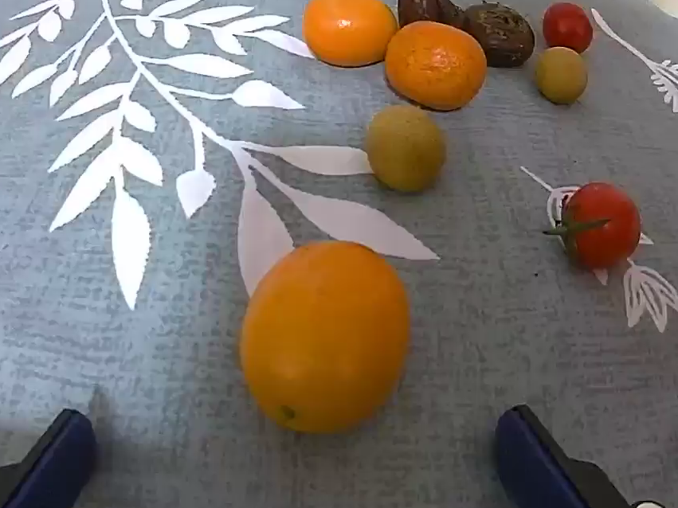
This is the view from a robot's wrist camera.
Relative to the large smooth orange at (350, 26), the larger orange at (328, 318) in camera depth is closer.
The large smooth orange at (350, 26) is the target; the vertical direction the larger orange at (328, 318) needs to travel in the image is up.
